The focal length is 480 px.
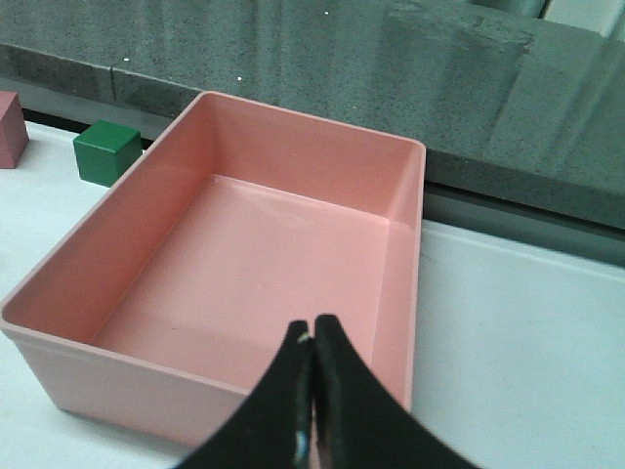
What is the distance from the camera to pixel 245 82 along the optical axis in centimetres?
55.3

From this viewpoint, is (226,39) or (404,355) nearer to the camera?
(404,355)

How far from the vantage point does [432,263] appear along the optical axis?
51.2 cm

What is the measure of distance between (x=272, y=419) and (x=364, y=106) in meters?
0.518

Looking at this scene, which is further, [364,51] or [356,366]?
[364,51]

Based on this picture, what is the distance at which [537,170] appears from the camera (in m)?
0.505

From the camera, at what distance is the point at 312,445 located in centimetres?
18.7

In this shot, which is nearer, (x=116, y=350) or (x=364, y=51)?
(x=116, y=350)

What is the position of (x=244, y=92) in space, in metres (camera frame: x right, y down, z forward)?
(-0.072, -0.145, 0.533)

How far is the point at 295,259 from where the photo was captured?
479 millimetres

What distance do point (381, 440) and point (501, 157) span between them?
1.639 feet

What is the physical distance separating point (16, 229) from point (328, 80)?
0.378 m

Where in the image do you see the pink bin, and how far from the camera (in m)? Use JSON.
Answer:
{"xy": [265, 265], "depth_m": 0.466}

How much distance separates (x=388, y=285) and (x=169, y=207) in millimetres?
221

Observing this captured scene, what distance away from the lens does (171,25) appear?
0.641 meters

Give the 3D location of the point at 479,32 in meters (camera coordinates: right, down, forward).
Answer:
(0.296, -0.332, 0.847)

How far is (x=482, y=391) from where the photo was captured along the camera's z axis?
401 mm

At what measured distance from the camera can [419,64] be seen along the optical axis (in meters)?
0.689
